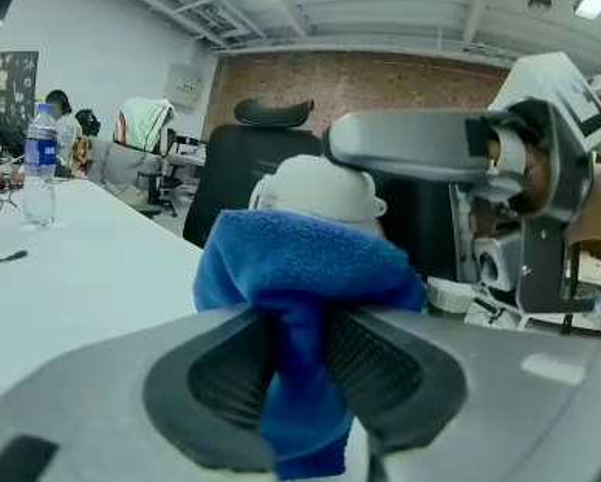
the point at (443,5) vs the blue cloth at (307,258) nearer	The blue cloth at (307,258)
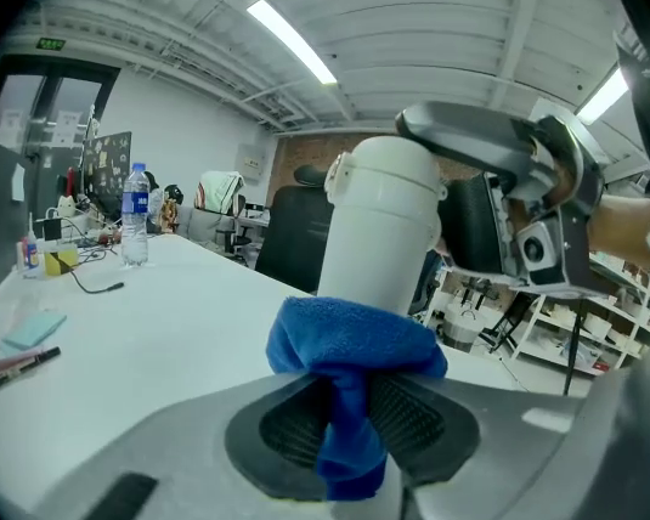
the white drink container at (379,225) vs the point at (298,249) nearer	The white drink container at (379,225)
